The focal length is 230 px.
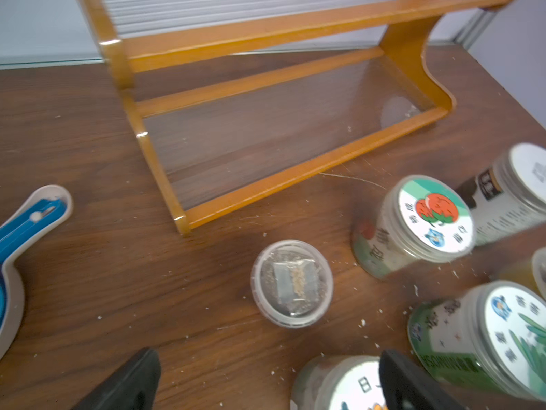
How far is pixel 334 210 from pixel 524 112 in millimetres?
543

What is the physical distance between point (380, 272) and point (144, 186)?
0.968 ft

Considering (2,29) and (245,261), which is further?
(2,29)

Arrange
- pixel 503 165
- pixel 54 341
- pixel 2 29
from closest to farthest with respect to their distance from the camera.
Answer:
pixel 54 341
pixel 503 165
pixel 2 29

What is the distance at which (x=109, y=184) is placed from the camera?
27.0 centimetres

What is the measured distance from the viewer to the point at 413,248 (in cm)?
21.6

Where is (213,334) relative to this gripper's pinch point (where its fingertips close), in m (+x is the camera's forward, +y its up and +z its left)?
(0.125, -0.063, 0.055)

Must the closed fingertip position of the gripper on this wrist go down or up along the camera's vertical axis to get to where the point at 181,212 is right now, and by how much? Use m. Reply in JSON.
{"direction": "up", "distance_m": 0.048}

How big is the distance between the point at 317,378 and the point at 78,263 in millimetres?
247

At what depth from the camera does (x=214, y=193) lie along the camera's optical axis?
0.924 feet

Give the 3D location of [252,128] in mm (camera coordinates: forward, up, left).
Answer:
(347, 104, 31)

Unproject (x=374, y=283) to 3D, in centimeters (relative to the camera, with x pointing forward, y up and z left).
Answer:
(27.5, -8.9, -12.1)

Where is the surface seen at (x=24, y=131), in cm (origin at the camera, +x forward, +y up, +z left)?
(28.5, 8.8, 31.5)

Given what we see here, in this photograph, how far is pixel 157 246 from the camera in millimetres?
246

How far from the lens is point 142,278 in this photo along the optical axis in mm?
227

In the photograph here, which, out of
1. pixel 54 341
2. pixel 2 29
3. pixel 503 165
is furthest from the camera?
pixel 2 29

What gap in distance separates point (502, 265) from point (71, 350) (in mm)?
513

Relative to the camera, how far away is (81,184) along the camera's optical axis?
26.3 cm

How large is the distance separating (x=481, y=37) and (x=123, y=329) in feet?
3.06

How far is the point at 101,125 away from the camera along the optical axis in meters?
0.31

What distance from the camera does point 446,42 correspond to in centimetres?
61.7

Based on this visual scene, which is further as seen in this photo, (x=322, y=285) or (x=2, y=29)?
(x=2, y=29)

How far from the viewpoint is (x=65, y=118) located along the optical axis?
0.30 metres

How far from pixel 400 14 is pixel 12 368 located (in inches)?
18.37

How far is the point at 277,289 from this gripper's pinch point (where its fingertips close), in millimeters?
100

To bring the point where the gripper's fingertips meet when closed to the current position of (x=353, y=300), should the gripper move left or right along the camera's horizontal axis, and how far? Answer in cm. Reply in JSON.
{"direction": "right", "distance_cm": 9.4}

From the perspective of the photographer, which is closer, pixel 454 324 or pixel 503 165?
pixel 454 324
